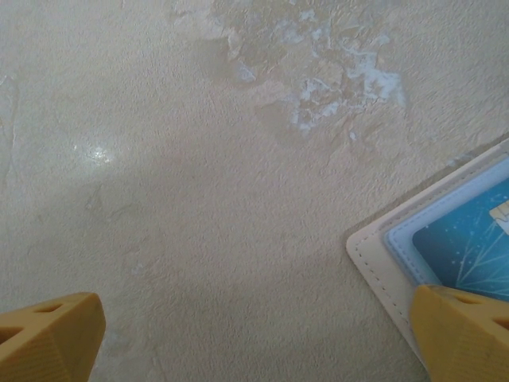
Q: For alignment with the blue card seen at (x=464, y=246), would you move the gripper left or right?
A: right
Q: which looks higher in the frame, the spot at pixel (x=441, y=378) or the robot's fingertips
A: the robot's fingertips
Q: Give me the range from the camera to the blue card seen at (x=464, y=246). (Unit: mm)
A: 93
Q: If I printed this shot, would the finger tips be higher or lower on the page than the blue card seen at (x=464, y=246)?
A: lower
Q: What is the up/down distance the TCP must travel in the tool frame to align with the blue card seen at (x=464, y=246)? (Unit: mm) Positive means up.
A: 16
